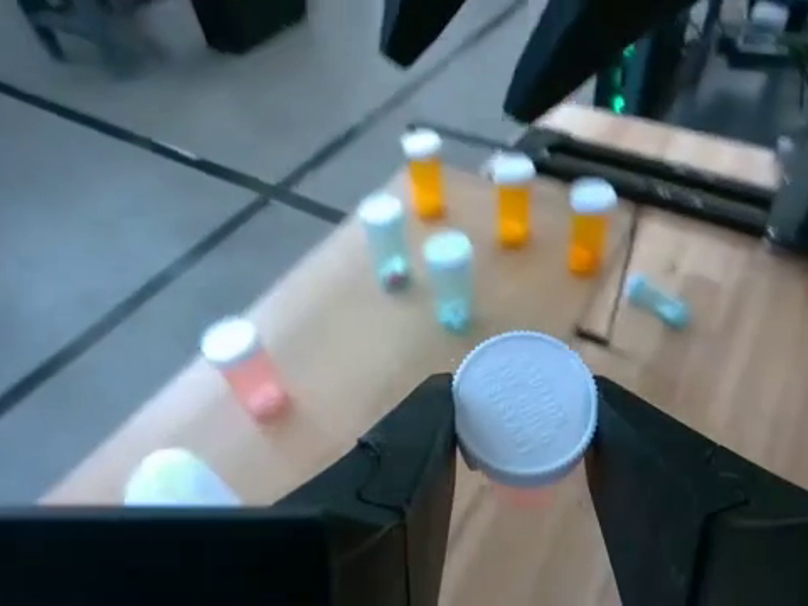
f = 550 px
Would the test x > width / 2 evaluate to true for the white cap located at column 526, row 404? -> Yes.
If this image were projected onto a thin screen and watched from behind the screen, would the pink bottle located at column 248, row 369 appear to the left or right of the white cap located at column 526, row 404? -> Right.
Starting at the camera, which would the arm touch after the longer straight move, the white cap located at column 526, row 404 or the pink bottle located at column 248, row 369? -> The pink bottle.
